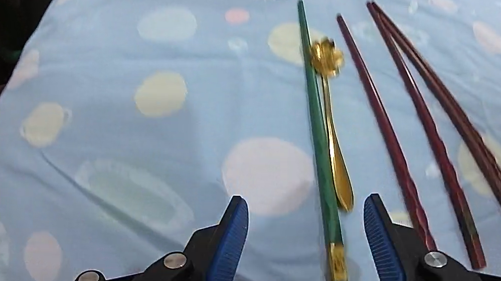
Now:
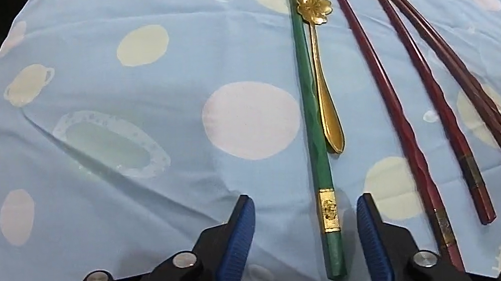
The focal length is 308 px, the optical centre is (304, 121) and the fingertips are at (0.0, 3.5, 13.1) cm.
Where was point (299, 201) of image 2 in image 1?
[311, 254]
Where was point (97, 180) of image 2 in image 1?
[124, 229]
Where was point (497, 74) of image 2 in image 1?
[497, 123]
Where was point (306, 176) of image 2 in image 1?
[318, 232]
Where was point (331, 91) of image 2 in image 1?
[342, 149]
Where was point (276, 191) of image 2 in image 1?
[290, 244]
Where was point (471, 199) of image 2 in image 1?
[465, 249]
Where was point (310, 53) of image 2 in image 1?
[322, 109]
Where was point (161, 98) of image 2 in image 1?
[181, 152]
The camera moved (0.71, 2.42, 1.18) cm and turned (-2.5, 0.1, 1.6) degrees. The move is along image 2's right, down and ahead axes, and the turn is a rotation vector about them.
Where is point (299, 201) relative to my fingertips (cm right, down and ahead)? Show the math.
Match in image 1: (311, 254)
Lens distortion: too large to triangulate
Depth by eye ≈ 13.3 cm
Right of the camera = (x - centre x) * depth / focal length = (299 - 304) * 13.3 / 308 = -0.2 cm
Down from the camera = (y - centre y) * depth / focal length = (201 - 121) * 13.3 / 308 = 3.5 cm
Offset = (right, down, depth) - fingertips = (-0.2, 3.5, 13.3) - (0.0, 3.5, 13.1) = (-0.2, 0.0, 0.2) cm
Between the fingers? yes
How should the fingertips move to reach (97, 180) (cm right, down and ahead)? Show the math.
Match in image 1: (124, 229)
Lens distortion: too large to triangulate
Depth by eye ≈ 12.0 cm
Right of the camera ≈ -9.8 cm
Down from the camera ≈ 2.8 cm
Offset = (right, down, depth) - fingertips = (-9.8, 2.8, 12.0) - (0.0, 3.5, 13.1) = (-9.8, -0.7, -1.1) cm
Between the fingers? no
